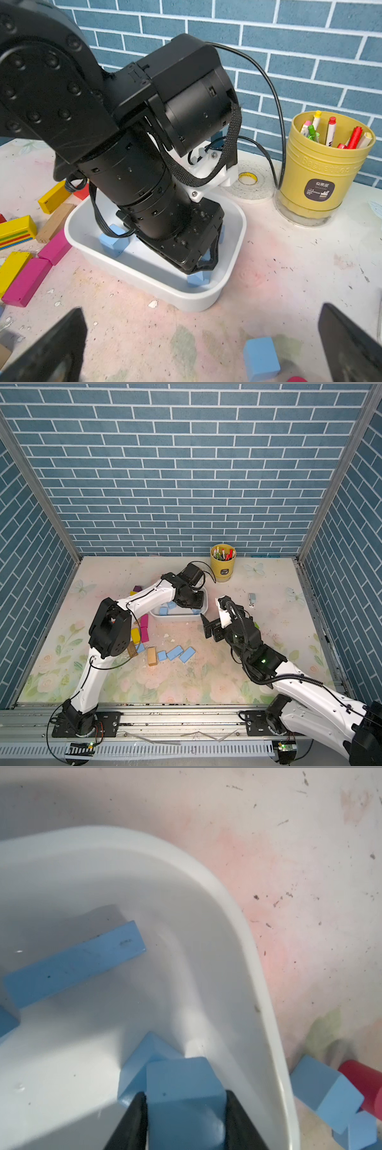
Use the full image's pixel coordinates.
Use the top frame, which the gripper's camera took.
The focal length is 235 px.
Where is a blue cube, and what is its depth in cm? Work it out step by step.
Pixel: (260, 359)
Edge pixels: (244, 363), (277, 356)
Span in pixels = √((277 - 244)² + (363 - 356)²) = 34 px
Real span ≈ 3.6 cm
Distance from the camera = focal length · real span / span in pixels = 235 · 3.6 / 34 = 24.9 cm
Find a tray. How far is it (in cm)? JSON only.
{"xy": [194, 301], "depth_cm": 27.3}
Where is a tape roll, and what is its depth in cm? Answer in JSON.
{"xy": [248, 182], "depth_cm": 50.5}
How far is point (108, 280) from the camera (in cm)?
34.6
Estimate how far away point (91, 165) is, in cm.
15.4
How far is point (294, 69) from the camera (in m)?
0.47
